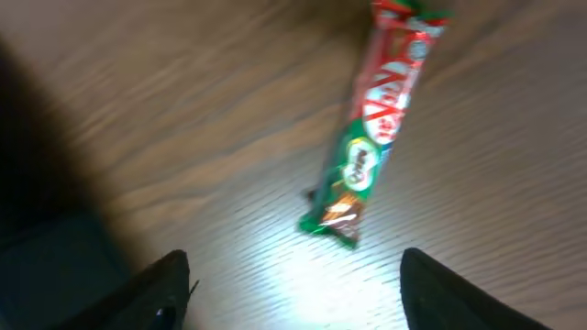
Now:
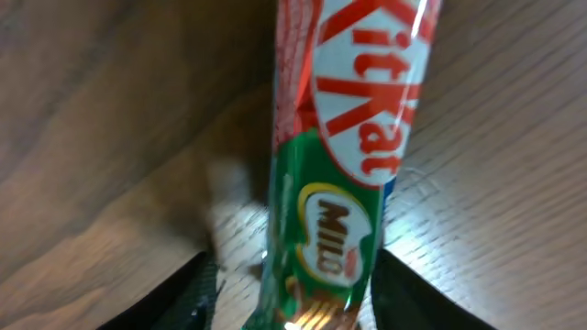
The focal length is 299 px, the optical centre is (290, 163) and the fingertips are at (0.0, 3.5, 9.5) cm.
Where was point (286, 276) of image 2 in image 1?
[332, 183]
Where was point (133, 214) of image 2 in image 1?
[265, 149]
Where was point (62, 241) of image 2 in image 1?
[219, 157]
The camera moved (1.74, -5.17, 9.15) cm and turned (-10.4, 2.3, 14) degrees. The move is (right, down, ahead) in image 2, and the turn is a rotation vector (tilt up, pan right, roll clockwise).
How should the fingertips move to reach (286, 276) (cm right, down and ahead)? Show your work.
Match in image 1: (332, 183)
Lens distortion: small
With the camera's turn undone = (332, 183) rotated by (10.4, -2.3, -14) degrees = (317, 120)
Disparity in y = 120 - 276 = -156 px
Pixels from centre = 120 - 163 = -43 px
Depth = (focal length × move down - pixels from centre × move ahead) / disparity = (299 × (-5.17) - (-43) × 9.15) / (-156) = (-1545.83 - (-393.45)) / (-156) = -1152.38 / (-156) = 7.4 cm
Right of the camera = (x - centre x) × depth / focal length = (286 - 290) × 7.4 / 299 = -0.1 cm
Down from the camera = (y - centre y) × depth / focal length = (276 - 163) × 7.4 / 299 = 2.8 cm
From the fingertips = (right, down, depth) - fingertips = (-0.1, 2.8, 7.4) - (0.0, 3.5, 9.5) = (-0.1, -0.7, -2.1) cm
If I closed now, would that point be between the fingertips? maybe
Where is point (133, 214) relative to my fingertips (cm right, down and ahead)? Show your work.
Match in image 1: (265, 149)
Lens distortion: small
With the camera's turn undone = (265, 149) rotated by (10.4, -2.3, -14) degrees = (243, 102)
Disparity in y = 102 - 214 = -112 px
Pixels from centre = 102 - 163 = -61 px
Depth = (focal length × move down - pixels from centre × move ahead) / disparity = (299 × (-5.17) - (-61) × 9.15) / (-112) = (-1545.83 - (-558.15)) / (-112) = -987.68 / (-112) = 8.8 cm
Right of the camera = (x - centre x) × depth / focal length = (133 - 290) × 8.8 / 299 = -4.6 cm
Down from the camera = (y - centre y) × depth / focal length = (214 - 163) × 8.8 / 299 = 1.5 cm
From the fingertips = (right, down, depth) - fingertips = (-4.6, 1.5, 8.8) - (0.0, 3.5, 9.5) = (-4.6, -2.0, -0.7) cm
If I closed now, would that point be between the fingertips? no
